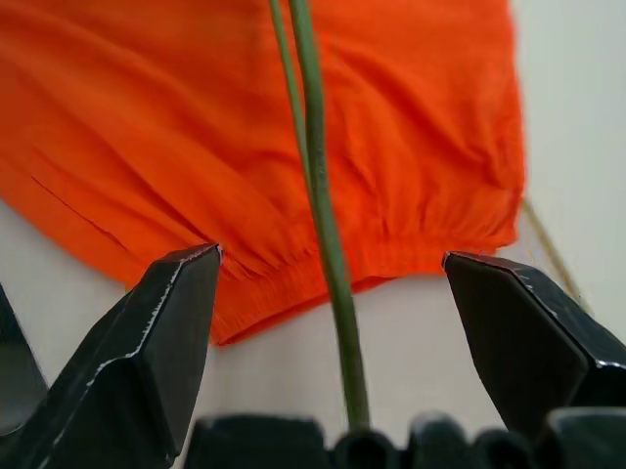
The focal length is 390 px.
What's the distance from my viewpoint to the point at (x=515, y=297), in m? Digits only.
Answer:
0.070
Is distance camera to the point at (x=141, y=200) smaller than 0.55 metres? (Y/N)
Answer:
Y
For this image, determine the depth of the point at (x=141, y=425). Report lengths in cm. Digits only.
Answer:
6.1
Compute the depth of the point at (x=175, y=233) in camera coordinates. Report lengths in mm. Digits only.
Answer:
231
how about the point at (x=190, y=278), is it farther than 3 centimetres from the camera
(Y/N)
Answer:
Y
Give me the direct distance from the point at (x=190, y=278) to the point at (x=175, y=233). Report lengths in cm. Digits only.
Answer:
16.5
